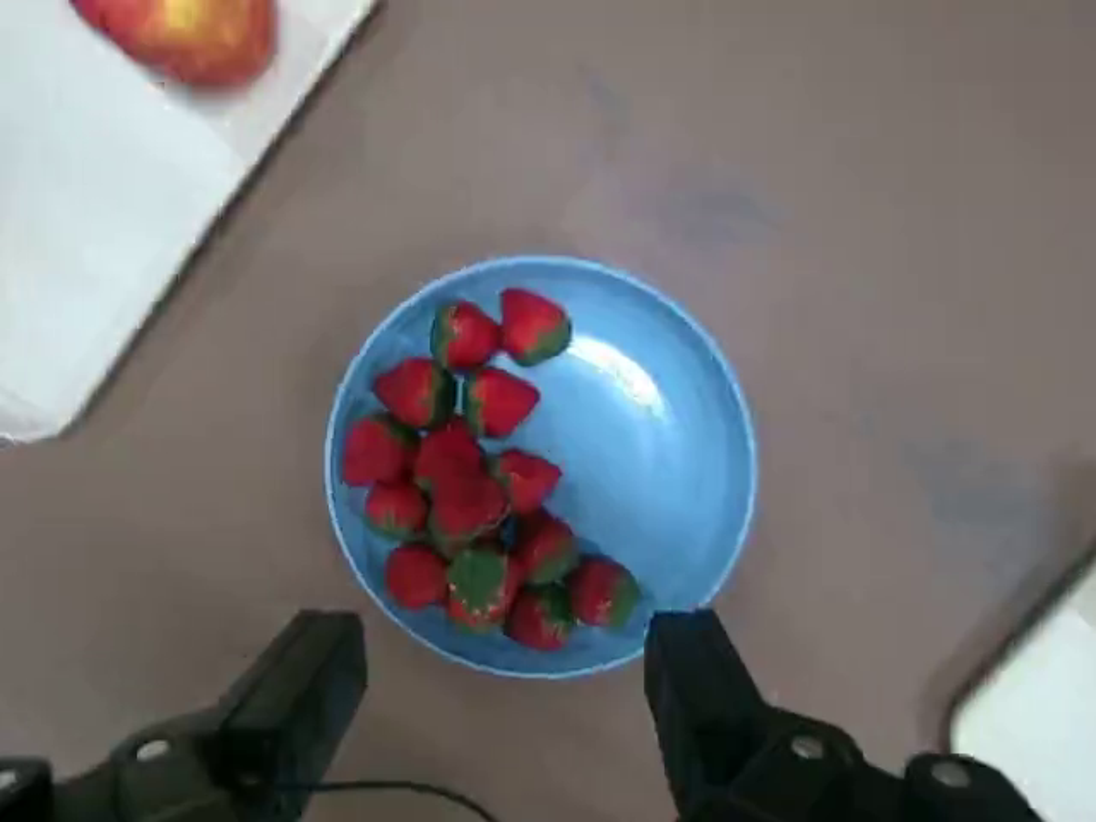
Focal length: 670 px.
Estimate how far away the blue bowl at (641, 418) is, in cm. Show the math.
Actual size ≈ 19.6 cm
Edges: (373, 596), (706, 332)
Size in pixels = √((706 - 373)² + (596 - 332)²) = 425 px
Depth = focal length × actual size / size in pixels = 670 × 19.6 / 425 = 30.9 cm
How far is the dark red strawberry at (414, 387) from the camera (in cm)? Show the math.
Actual size ≈ 3.2 cm
Edges: (394, 367), (445, 418)
Size in pixels = √((445 - 394)² + (418 - 367)²) = 72 px
Depth = focal length × actual size / size in pixels = 670 × 3.2 / 72 = 29.8 cm
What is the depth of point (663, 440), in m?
0.320
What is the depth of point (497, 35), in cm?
30.0
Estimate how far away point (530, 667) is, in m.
0.317
